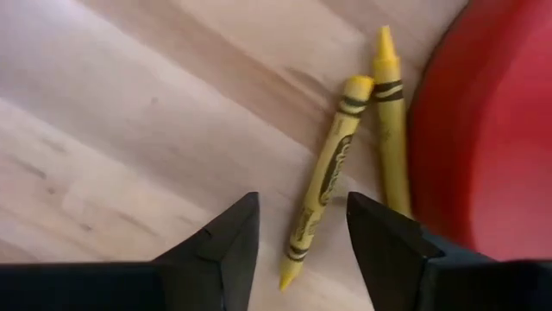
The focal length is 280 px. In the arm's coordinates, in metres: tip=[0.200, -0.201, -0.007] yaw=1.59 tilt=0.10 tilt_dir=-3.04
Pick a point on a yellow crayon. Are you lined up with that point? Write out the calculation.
Yellow crayon: pixel (359, 85)
Spot straight below the gripper: (308, 201)
Gap right in the picture ≈ 0.017 m
Gap up in the picture ≈ 0.045 m
Picture right, in the arm's axes = (cos(yaw), sin(yaw)) = (cos(1.59), sin(1.59)) = (-0.019, 1.000)
Picture up, in the arm's axes = (-sin(yaw), cos(yaw)) = (-1.000, -0.019)
Move = gap right × picture right + gap up × picture up = 0.017 × (-0.019, 1.000) + 0.045 × (-1.000, -0.019) = (-0.045, 0.016) m
Goal = tip + move = (0.200, -0.201) + (-0.045, 0.016) = (0.155, -0.185) m
Distance to move = √((-0.045)² + 0.016²) = 0.048 m
Lined up (within 0.02 m)? 0.048 ≥ 0.02, so no
